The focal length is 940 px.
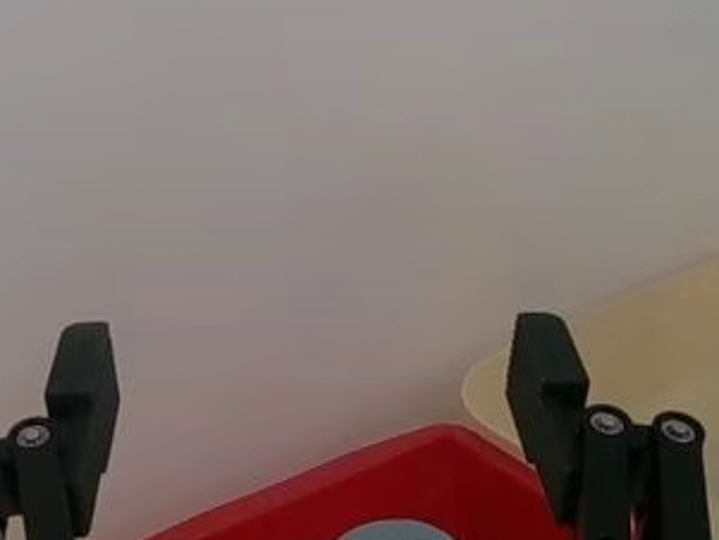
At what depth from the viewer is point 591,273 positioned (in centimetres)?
53.2

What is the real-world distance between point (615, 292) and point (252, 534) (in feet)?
0.877

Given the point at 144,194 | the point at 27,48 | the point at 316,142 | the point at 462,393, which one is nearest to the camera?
the point at 27,48

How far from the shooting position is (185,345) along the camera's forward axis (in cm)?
39.5

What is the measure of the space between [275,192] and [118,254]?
0.240 ft

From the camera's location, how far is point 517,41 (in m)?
0.449

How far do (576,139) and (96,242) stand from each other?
0.259 meters

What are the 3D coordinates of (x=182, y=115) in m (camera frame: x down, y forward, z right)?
(-0.060, 0.362, -0.069)

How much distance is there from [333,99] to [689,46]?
0.756ft

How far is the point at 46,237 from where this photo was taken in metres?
0.345

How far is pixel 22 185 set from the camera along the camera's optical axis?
333 millimetres

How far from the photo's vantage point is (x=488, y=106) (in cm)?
45.1

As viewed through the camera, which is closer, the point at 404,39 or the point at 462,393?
the point at 404,39

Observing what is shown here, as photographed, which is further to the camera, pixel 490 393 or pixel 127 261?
pixel 490 393

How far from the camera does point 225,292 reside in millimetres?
398

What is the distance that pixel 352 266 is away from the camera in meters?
0.434

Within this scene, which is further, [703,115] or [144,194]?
[703,115]

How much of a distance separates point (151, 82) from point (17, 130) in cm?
5.4

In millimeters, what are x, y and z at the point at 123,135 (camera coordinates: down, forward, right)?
(-51, 350, -90)

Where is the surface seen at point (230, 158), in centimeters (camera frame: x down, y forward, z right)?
(-4.5, 38.0, -5.3)

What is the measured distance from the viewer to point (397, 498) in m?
0.424

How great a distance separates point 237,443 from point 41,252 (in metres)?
0.133

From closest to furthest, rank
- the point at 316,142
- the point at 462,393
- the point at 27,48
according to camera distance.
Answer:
1. the point at 27,48
2. the point at 316,142
3. the point at 462,393
